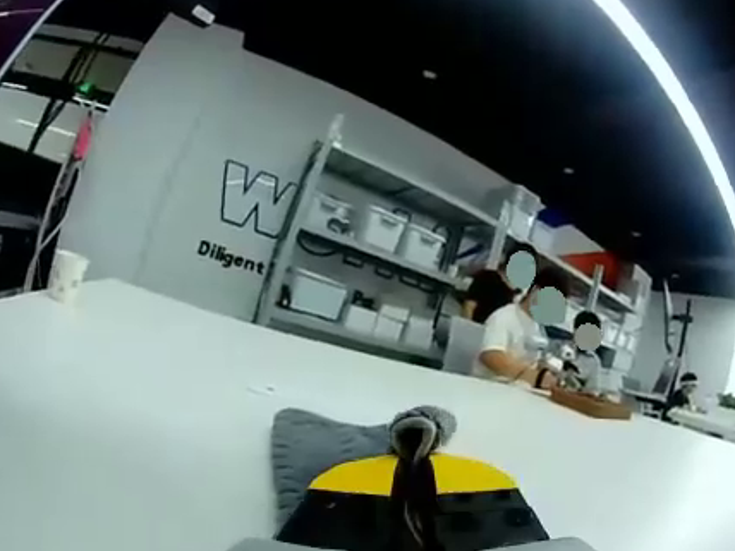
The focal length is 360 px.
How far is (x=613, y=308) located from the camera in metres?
3.977

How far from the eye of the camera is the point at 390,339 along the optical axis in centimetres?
269.0

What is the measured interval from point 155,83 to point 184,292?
1.612 metres

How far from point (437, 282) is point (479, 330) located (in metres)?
1.406

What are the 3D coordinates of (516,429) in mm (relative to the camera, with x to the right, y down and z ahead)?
(312, 330, 680)

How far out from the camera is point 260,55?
253.4 centimetres

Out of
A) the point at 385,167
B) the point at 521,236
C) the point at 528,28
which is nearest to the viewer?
the point at 528,28

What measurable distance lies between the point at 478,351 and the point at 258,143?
2181 mm

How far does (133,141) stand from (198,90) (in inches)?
24.40

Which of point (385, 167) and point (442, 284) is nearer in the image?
point (385, 167)

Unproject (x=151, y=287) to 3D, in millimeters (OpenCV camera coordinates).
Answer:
(-1592, 67, 2343)

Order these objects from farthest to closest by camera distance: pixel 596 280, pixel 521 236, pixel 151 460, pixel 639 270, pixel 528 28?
pixel 639 270 > pixel 596 280 > pixel 521 236 > pixel 528 28 > pixel 151 460

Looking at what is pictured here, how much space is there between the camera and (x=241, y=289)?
2.632 m

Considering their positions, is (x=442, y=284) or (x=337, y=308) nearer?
(x=337, y=308)

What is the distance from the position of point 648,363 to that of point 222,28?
22.665 ft

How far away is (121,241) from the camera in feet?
7.112

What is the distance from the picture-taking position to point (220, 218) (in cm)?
255.1

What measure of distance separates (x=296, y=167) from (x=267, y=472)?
2.725 metres

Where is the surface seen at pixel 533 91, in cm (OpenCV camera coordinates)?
(118.5, -139.0, 225.6)

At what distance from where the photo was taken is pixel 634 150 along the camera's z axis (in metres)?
2.322

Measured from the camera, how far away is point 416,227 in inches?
97.36

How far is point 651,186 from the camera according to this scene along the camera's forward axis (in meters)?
2.637
